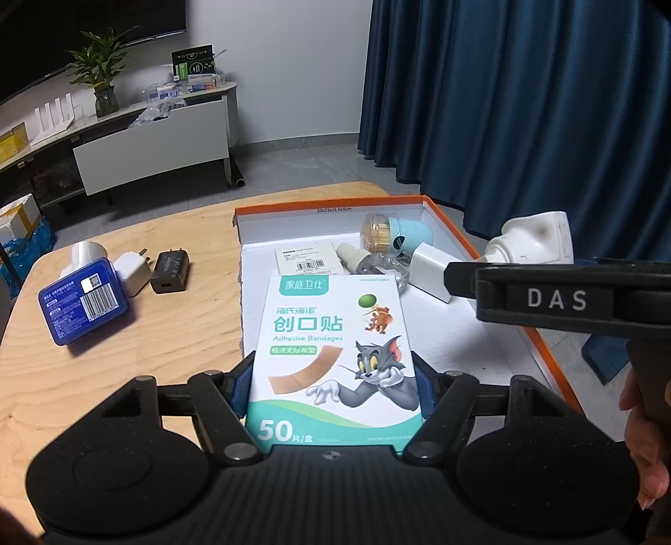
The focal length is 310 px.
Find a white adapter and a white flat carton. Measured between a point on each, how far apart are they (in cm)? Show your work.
White adapter: at (432, 268), depth ~ 28.2 cm
White flat carton: at (302, 256), depth ~ 29.2 cm
Gap in the image plane ~ 12.1 cm
Depth gap = 29.2 - 28.2 = 1.0 cm
Straight-line distance = sqrt(gap in the image plane**2 + depth gap**2) = sqrt(12.1**2 + 1.0**2) = 12.1 cm
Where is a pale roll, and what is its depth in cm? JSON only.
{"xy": [85, 253], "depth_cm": 24.8}
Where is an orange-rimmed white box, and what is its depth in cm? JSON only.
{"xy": [337, 204], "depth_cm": 33.7}
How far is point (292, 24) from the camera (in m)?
1.112
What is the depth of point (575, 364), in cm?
68.8
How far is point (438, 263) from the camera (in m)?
0.278
